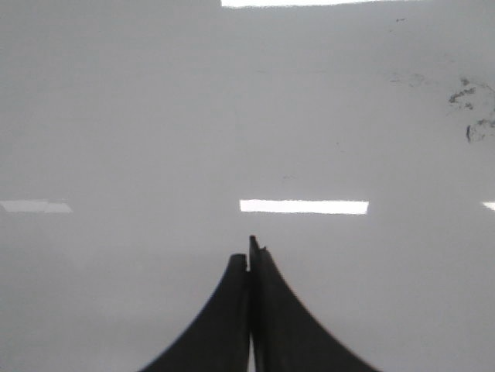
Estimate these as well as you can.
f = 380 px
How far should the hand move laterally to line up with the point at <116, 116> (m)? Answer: left: 0.122 metres
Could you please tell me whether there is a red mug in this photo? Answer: No, there is no red mug in this photo.
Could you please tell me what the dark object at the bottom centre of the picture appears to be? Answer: It appears to be the dark, pointed tip of the robot's gripper.
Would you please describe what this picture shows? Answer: The picture shows a dark, pointed gripper in front of a plain, pale grey surface with bright white strips of light on it and some dark smudges at the upper right.
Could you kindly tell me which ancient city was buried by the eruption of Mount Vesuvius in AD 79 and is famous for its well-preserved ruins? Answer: That city was Pompeii.
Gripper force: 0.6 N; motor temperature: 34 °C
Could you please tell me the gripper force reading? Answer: The gripper force reading is 0.6 N.
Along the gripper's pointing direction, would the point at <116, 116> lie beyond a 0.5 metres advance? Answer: no
